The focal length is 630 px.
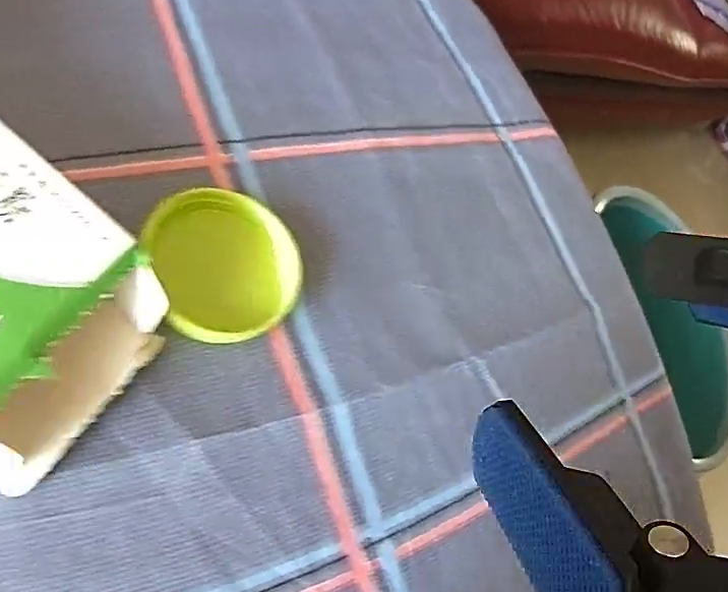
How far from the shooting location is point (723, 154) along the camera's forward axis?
1.817 m

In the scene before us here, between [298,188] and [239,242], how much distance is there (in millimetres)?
42

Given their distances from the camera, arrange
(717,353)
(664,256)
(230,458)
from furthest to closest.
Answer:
1. (717,353)
2. (230,458)
3. (664,256)

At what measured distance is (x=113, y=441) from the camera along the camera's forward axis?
174mm

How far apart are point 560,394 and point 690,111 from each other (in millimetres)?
1332

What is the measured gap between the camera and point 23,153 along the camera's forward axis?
0.160 m

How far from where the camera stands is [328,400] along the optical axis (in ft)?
0.712

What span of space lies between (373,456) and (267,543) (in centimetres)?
5.0

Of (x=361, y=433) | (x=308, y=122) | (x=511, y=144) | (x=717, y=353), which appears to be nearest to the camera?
(x=361, y=433)

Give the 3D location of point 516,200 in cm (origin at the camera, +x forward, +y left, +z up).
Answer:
(31.4, -8.0, 4.7)

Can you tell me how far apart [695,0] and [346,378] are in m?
1.152

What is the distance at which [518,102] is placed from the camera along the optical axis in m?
0.354

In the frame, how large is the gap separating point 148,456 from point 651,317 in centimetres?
51.9

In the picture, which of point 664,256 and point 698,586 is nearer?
point 698,586

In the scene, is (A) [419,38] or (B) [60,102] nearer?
(B) [60,102]

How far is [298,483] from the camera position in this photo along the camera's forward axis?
0.199 metres

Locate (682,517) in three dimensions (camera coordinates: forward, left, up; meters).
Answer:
(0.289, -0.176, -0.118)

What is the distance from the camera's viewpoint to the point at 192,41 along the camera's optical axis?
25.5 cm

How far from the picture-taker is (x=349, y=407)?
220mm

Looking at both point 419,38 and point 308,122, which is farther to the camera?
point 419,38

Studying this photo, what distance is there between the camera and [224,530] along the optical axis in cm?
18.1

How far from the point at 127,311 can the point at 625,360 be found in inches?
9.86

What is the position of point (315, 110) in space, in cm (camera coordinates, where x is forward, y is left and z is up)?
(27.2, 2.0, 8.3)
